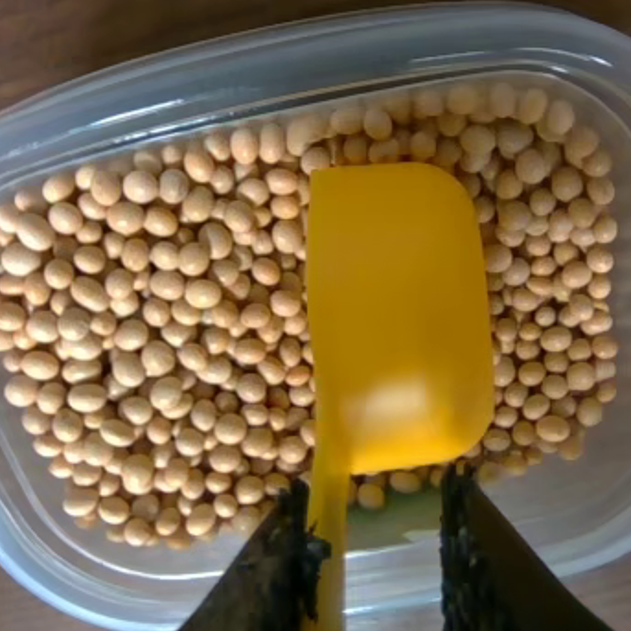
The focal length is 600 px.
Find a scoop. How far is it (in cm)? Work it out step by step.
Location: (396, 258)
Edges: (317, 409), (492, 412)
Span in the image = √((492 − 317)² + (412 − 409)²) = 175 px
Real span ≈ 3.2 cm
Distance from the camera = focal length × real span / span in the image = 600 × 3.2 / 175 = 11.0 cm
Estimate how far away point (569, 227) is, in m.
0.13
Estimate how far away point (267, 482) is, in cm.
14.8
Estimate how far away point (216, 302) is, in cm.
12.9
